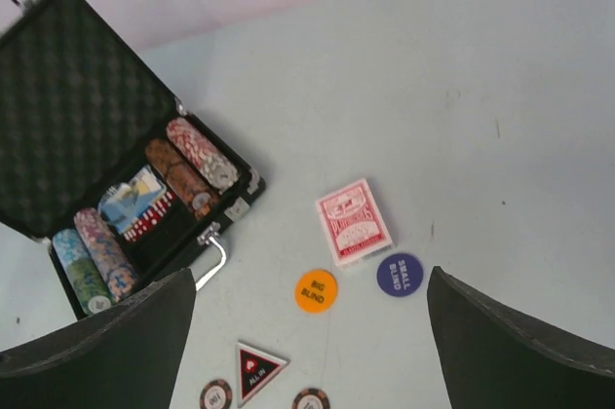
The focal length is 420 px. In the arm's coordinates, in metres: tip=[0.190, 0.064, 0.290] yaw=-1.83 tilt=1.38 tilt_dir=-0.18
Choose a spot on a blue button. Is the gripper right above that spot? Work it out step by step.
Blue button: at (400, 274)
Spot straight below the gripper: (429, 381)
Error right in the picture ≈ -0.016 m
Error up in the picture ≈ 0.107 m
Picture right, in the arm's axes = (cos(yaw), sin(yaw)) = (cos(-1.83), sin(-1.83)) = (-0.256, -0.967)
Picture up, in the arm's axes = (-sin(yaw), cos(yaw)) = (0.967, -0.256)
Move = error right × picture right + error up × picture up = -0.016 × (-0.256, -0.967) + 0.107 × (0.967, -0.256) = (0.108, -0.012) m
Target = tip + move = (0.190, 0.064) + (0.108, -0.012) = (0.298, 0.052) m
Length of the move = √(0.108² + (-0.012)²) = 0.109 m
Lined up (within 0.02 m)? 0.109 ≥ 0.02, so no
